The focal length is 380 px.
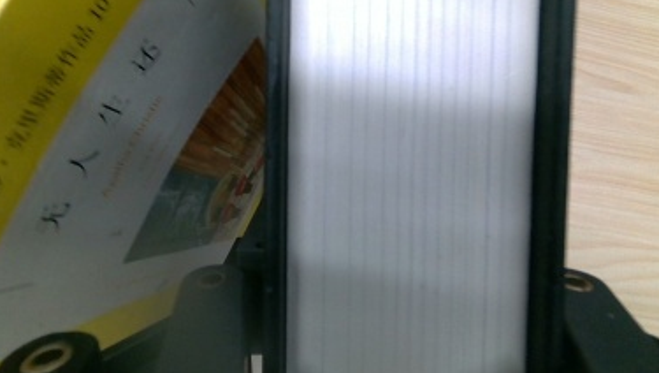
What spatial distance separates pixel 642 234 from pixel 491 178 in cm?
30.0

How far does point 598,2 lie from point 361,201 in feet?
1.051

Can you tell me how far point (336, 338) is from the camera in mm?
62

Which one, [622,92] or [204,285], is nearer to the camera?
[204,285]

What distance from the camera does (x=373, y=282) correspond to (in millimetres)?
61

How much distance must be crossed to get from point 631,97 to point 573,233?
0.357ft

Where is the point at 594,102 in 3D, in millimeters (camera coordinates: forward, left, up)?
(276, -195, 61)

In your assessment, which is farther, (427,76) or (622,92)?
(622,92)

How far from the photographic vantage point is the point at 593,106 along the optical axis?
27.6 cm

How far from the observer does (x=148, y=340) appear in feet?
0.224

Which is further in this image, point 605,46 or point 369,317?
point 605,46

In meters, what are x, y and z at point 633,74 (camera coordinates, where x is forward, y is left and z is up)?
(0.277, -0.224, 0.082)

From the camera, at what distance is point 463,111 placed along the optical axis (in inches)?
2.32

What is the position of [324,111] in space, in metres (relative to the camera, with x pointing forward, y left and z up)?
(0.061, 0.001, 0.012)

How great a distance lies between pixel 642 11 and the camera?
27.8 centimetres

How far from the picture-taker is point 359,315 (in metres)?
0.062

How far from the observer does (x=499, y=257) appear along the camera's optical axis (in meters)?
0.060

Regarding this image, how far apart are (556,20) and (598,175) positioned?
0.273 m

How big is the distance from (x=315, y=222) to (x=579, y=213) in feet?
0.926

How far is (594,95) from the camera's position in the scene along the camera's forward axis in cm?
27.6
